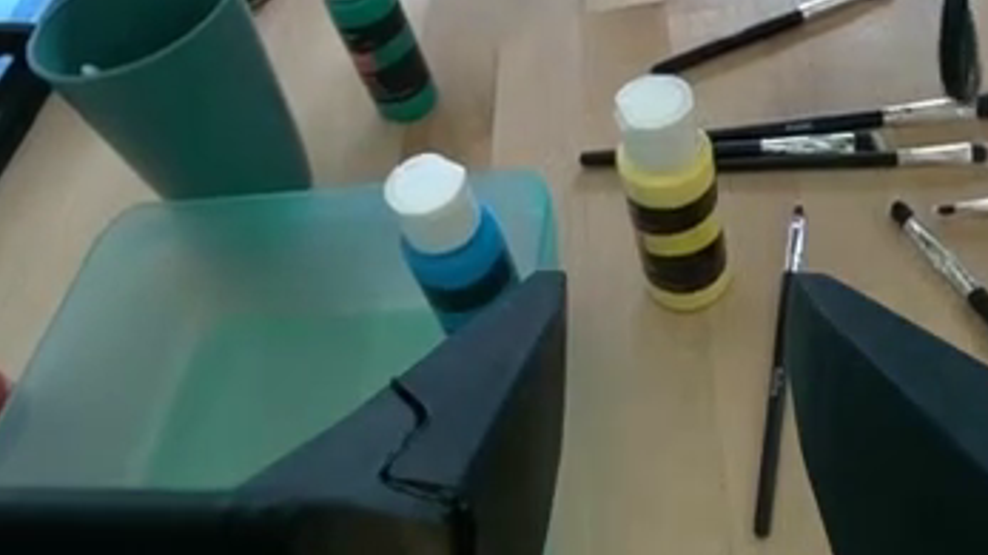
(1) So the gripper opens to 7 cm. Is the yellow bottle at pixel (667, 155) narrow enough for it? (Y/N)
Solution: Y
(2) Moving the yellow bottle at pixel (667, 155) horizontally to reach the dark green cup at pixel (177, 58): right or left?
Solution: left
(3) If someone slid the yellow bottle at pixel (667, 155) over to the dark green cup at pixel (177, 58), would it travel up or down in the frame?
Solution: up
